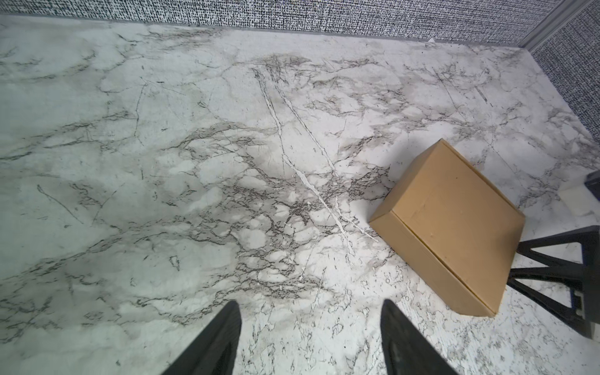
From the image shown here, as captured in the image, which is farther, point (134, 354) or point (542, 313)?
point (542, 313)

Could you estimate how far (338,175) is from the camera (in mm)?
293

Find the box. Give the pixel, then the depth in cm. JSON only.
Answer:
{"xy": [455, 220], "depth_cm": 24.5}

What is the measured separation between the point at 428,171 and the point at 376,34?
0.360m

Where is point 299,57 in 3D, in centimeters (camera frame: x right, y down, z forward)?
(-1.2, -21.1, 35.5)

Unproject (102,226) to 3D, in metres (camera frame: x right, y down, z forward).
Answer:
(-0.203, 0.033, 0.208)

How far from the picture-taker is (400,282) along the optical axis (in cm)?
26.1

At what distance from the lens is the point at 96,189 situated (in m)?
0.217

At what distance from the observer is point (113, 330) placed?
18.4 centimetres

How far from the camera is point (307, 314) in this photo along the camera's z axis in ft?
0.735

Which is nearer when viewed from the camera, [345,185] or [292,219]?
[292,219]

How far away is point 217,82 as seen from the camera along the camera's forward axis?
29.9cm

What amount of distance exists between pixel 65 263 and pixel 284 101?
0.292m

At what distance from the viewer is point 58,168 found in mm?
216

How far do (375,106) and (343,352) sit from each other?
0.334 metres

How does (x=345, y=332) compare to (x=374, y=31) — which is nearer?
(x=345, y=332)

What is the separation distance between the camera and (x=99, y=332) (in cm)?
18.1

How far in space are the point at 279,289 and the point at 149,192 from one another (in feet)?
0.566
